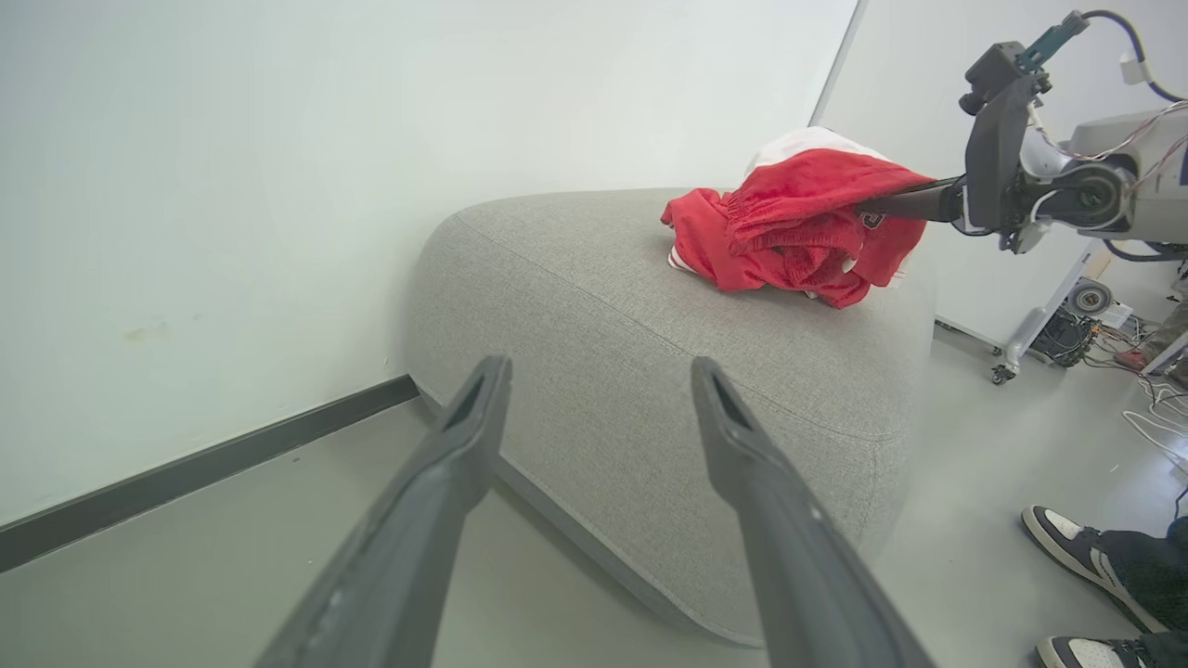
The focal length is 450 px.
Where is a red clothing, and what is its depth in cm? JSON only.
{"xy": [777, 235], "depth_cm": 38.8}
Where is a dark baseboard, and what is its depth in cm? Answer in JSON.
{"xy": [265, 442], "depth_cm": 54.7}
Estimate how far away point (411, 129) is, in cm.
50.3
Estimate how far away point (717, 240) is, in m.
0.42
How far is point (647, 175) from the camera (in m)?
0.93
